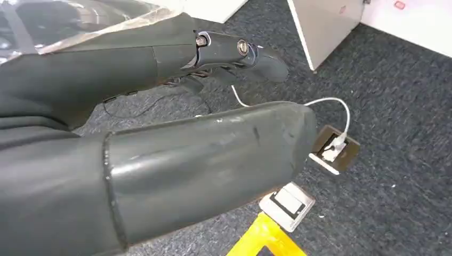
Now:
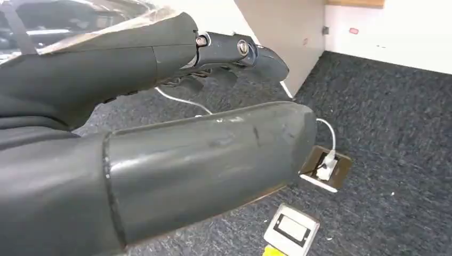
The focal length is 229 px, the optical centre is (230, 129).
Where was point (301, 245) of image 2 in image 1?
[294, 218]
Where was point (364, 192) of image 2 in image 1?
[365, 179]
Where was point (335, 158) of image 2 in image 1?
[344, 142]
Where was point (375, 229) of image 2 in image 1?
[367, 215]
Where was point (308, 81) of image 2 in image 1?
[334, 55]
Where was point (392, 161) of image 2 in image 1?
[401, 155]
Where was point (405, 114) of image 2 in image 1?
[428, 109]
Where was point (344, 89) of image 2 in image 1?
[371, 71]
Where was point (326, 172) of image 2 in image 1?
[332, 153]
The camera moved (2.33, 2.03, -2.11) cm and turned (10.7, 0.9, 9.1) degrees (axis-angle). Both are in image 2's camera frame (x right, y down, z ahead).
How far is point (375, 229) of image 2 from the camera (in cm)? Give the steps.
In image 1: (367, 215)
Lens distortion: small
With the camera's turn undone = (367, 215) rotated by (-10.7, -0.9, -9.1) degrees = (390, 241)
Parallax in x = 390 − 375 = 15 px
Pixels from centre = 390 − 230 = 160 px
Depth = (focal length × move right − pixels from centre × move ahead) ÷ parallax = (229 × 2.33 − 160 × (-2.11)) ÷ 15 = (533.57 − (-337.6)) ÷ 15 = 871.17 ÷ 15 = 58.1 cm
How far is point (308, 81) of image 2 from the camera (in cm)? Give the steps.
In image 1: (334, 55)
Lens distortion: small
With the camera's turn undone = (334, 55) rotated by (-10.7, -0.9, -9.1) degrees = (316, 86)
Parallax in x = 316 − 308 = 8 px, too small to triangulate
Estimated depth ≈ 87.0 cm
